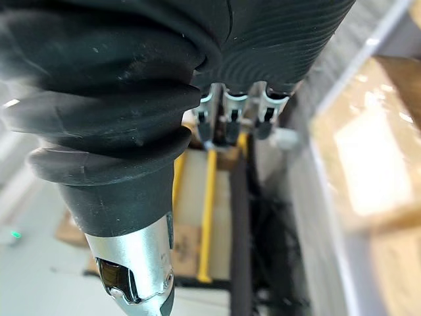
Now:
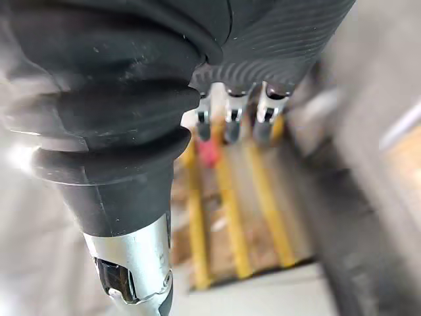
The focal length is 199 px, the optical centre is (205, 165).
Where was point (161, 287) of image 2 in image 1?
on the gripper
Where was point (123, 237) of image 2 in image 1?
on the gripper
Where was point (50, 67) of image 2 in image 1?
on the gripper
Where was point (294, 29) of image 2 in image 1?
on the gripper
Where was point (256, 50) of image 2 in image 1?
on the gripper
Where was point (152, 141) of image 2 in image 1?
on the gripper
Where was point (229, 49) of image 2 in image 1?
on the gripper
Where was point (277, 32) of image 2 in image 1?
on the gripper
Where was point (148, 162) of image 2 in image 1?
on the gripper
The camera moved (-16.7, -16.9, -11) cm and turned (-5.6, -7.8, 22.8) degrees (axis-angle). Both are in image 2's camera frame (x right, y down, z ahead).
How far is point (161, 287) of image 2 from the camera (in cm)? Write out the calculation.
Match in image 1: it moves with the camera, so can't triangulate
Depth ~ 9.9 cm
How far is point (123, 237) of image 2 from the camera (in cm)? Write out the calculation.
Match in image 1: it moves with the camera, so can't triangulate
Depth ~ 7.9 cm
